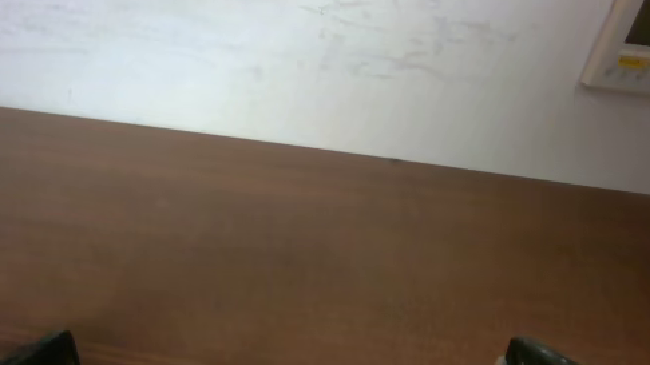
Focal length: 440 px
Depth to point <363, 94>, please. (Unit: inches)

Point <363, 94> is at a depth of 23.1in.

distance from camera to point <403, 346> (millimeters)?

The estimated depth of point <403, 346> from the camera is 321mm.

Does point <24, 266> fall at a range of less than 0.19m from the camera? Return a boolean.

false

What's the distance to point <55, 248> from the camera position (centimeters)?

The camera is separated from point <55, 248> by 35.4cm.

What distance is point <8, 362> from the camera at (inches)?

Point <8, 362> is at a depth of 2.7in.

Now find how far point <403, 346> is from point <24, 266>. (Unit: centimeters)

The distance of point <24, 266> from point <403, 346> is about 30.5cm.

